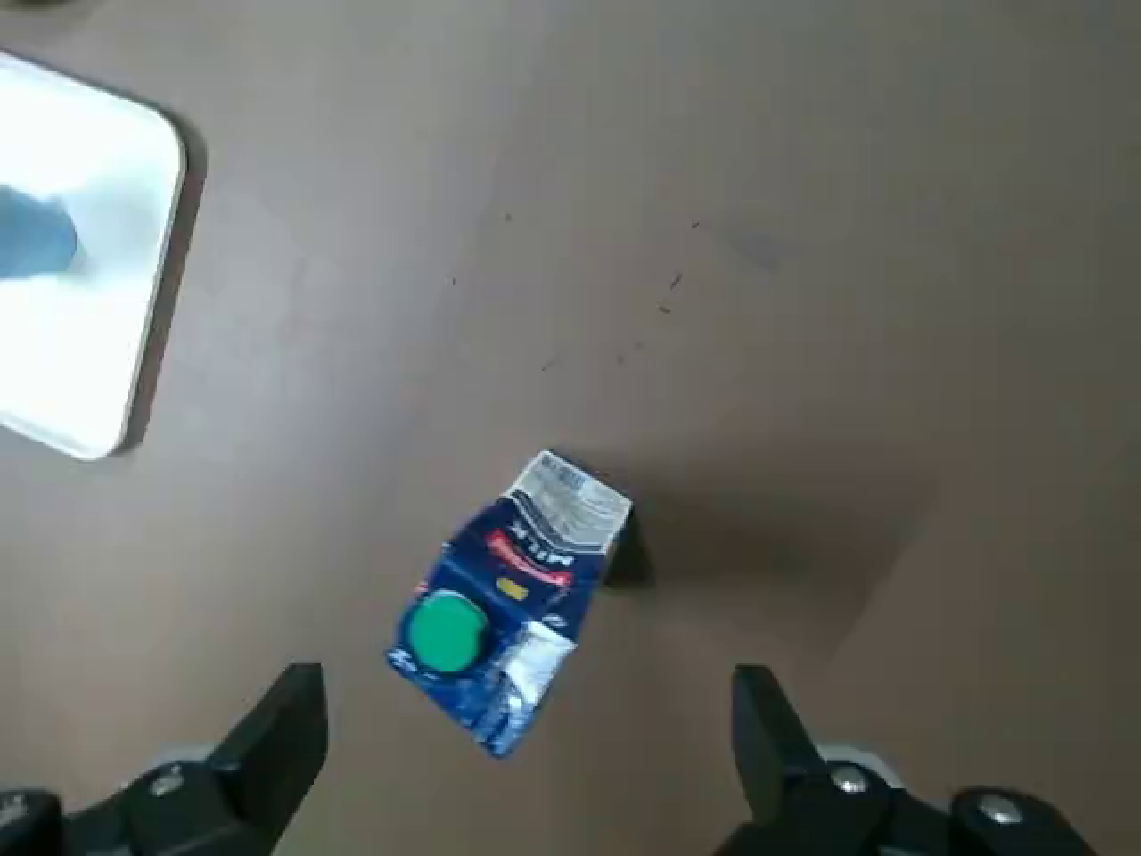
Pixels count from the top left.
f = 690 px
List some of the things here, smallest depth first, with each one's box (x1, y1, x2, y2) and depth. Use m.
- blue carton: [387, 451, 633, 758], 0.288 m
- blue cup: [0, 185, 78, 278], 0.481 m
- white tray: [0, 54, 185, 460], 0.521 m

